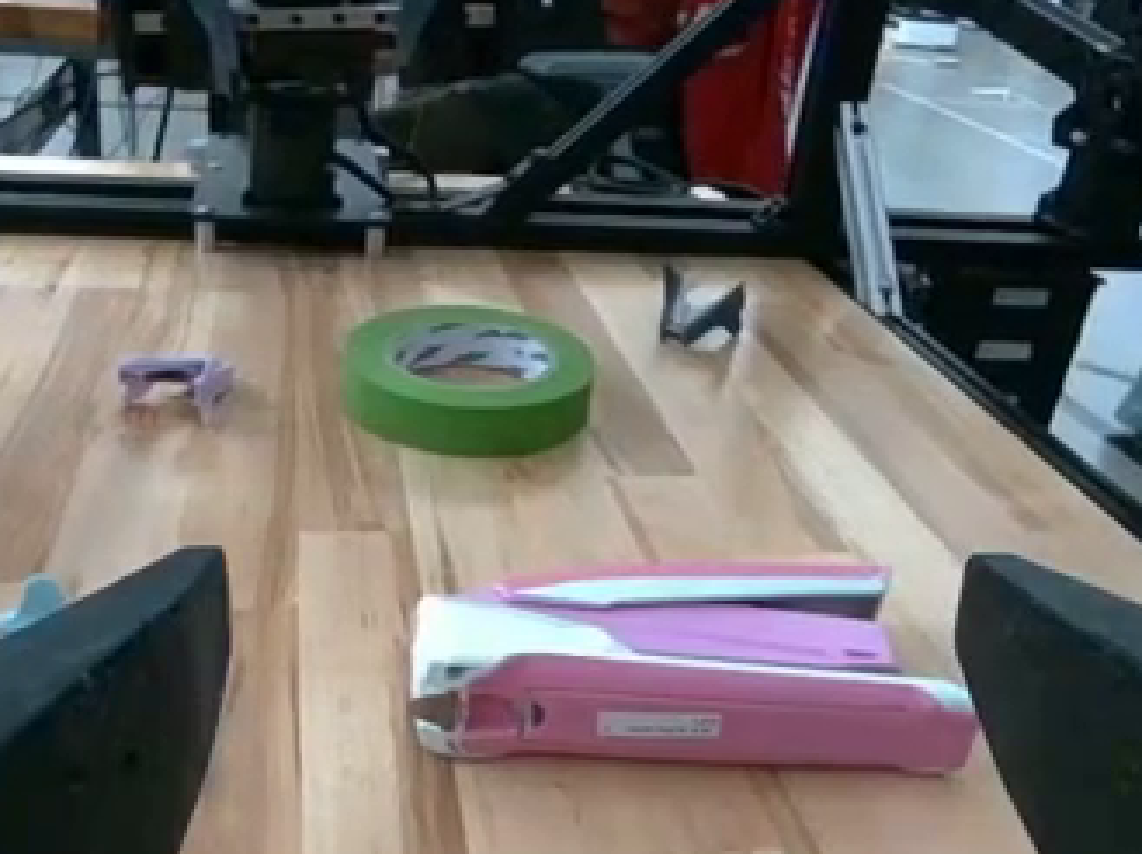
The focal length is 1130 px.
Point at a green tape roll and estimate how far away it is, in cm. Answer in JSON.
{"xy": [456, 418], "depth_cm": 50.2}
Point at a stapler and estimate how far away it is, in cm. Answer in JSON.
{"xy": [713, 661], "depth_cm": 33.7}
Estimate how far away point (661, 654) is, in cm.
33.8
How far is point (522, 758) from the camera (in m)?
0.340
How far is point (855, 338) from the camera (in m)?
0.686
